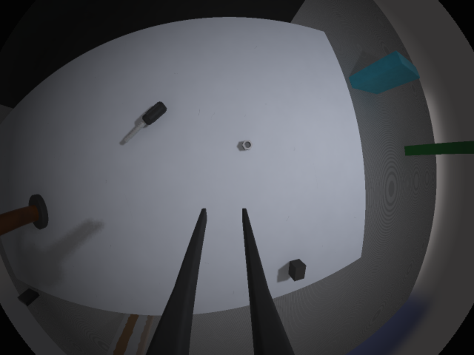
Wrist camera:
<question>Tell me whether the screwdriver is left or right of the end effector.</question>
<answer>Left.</answer>
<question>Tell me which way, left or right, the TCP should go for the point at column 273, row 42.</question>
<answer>Right.</answer>
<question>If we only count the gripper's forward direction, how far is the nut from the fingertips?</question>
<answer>Approximately 7.5 in.</answer>
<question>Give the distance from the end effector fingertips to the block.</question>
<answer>Approximately 10.6 in.</answer>
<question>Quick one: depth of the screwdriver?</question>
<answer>Approximately 9.2 in.</answer>
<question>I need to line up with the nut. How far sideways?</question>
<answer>Right: 1.4 in.</answer>
